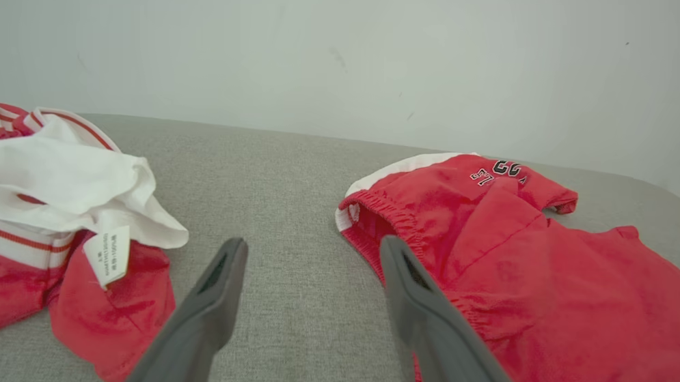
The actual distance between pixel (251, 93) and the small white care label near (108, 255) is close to 48.6 cm.
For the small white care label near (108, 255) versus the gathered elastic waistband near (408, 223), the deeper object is the gathered elastic waistband.
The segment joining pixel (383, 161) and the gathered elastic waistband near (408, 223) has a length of 17.6 cm.
